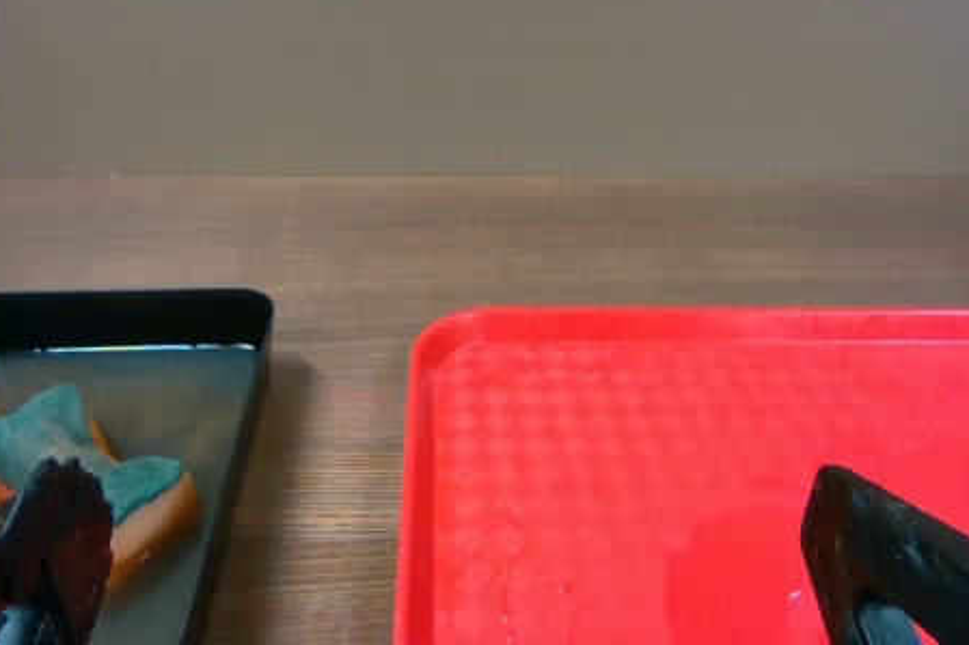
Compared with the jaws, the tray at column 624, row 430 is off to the right.
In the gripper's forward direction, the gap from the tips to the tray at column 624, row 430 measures 20.2 cm.
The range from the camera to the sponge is 28.8 cm.
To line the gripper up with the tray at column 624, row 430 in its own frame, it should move 8.3 cm right and 15.5 cm down.
